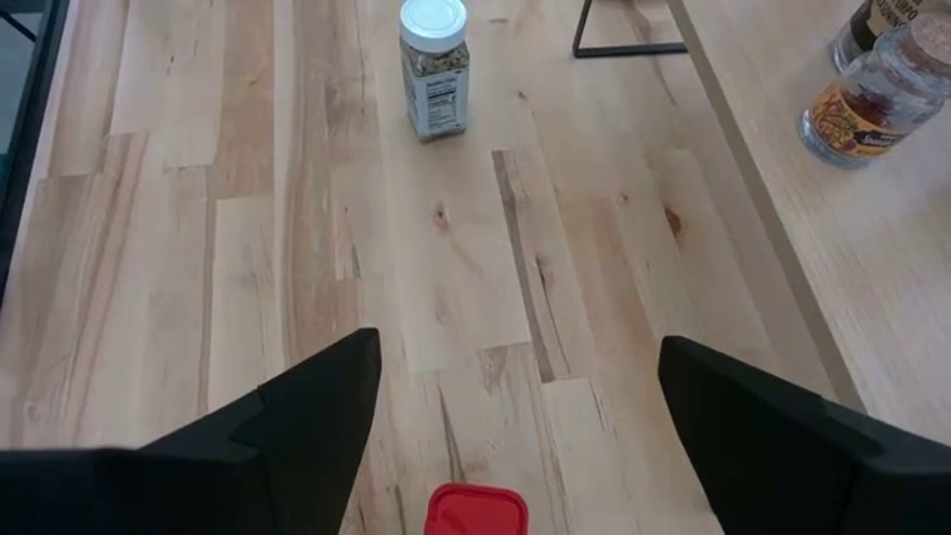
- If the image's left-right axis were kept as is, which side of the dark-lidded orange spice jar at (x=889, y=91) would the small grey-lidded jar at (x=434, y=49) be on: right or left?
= left
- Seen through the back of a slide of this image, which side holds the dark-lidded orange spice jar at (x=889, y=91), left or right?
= left
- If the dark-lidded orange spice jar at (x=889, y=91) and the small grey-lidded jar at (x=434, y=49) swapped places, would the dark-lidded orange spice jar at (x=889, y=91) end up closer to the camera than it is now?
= no
